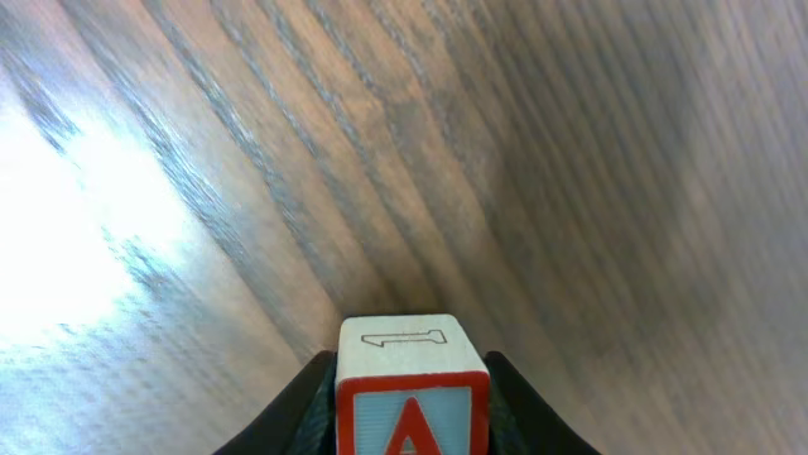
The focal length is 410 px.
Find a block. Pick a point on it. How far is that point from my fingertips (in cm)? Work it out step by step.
Where the fingertips would meet: pixel (402, 373), depth ≈ 9.5 cm
Block: pixel (410, 389), depth ≈ 7.8 cm
Forward = object depth − fingertip depth = 7.8 − 9.5 = -1.7 cm
Right of the fingertips ≈ 0.2 cm
Down from the fingertips ≈ -0.3 cm
Distance = √(forward² + right² + down²) = √((-1.7)² + 0.2² + (-0.3)²) = 1.7 cm
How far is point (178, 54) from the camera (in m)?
0.088
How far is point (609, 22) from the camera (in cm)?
10.9
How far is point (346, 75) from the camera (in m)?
0.096
